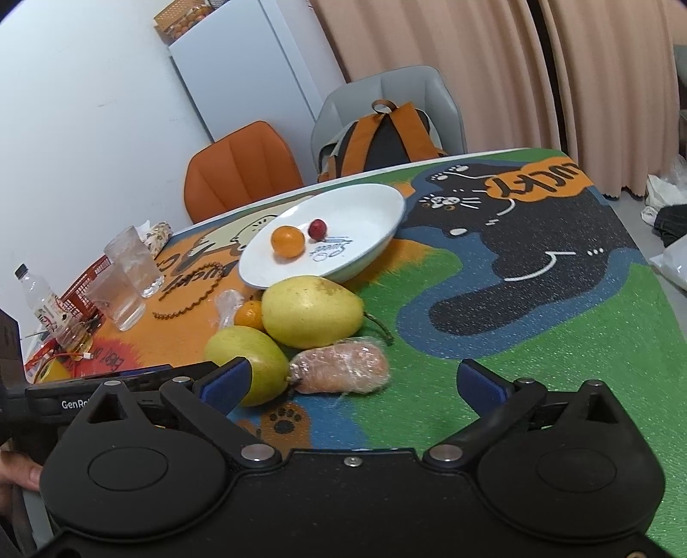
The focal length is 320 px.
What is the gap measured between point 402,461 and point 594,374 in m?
0.177

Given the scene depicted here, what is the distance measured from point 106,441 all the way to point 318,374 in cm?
17.9

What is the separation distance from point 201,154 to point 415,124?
89.7cm

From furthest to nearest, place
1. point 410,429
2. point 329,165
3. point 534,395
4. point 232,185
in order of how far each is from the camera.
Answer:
point 232,185 > point 329,165 > point 410,429 > point 534,395

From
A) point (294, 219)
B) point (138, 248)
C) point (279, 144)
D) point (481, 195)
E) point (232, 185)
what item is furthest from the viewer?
point (232, 185)

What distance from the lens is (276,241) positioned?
1.235 feet

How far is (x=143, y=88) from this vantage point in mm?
893

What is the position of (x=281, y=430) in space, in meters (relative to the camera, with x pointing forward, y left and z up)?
(0.215, 0.053, -0.109)

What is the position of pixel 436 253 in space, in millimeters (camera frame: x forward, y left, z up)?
(312, -83, 29)

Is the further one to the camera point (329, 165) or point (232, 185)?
point (232, 185)

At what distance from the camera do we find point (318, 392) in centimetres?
22.4

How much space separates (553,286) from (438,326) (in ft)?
0.337

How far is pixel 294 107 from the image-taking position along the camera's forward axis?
42.20 inches

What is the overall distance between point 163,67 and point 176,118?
26.9cm

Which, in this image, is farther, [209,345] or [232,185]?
[232,185]

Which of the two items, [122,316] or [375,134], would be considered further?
[375,134]

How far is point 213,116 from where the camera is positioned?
1.140 metres

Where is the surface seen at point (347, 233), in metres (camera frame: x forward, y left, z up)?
(0.391, 0.006, 0.061)

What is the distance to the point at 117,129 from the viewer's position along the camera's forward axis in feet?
2.686

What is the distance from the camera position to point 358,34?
3.882ft

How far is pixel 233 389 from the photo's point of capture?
0.111 m

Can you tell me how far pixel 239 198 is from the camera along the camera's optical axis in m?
1.192

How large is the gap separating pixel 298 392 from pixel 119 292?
406 millimetres
